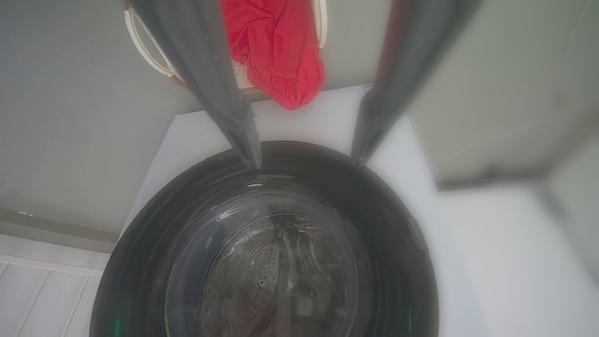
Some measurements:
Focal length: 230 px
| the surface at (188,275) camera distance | 40.3 cm. |
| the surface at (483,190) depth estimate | 106.3 cm. |
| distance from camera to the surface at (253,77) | 45.7 cm. |
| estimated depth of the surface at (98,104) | 66.4 cm. |
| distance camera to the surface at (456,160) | 97.3 cm. |
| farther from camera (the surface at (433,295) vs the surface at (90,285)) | The surface at (90,285). |
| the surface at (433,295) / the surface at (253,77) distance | 46.8 cm. |
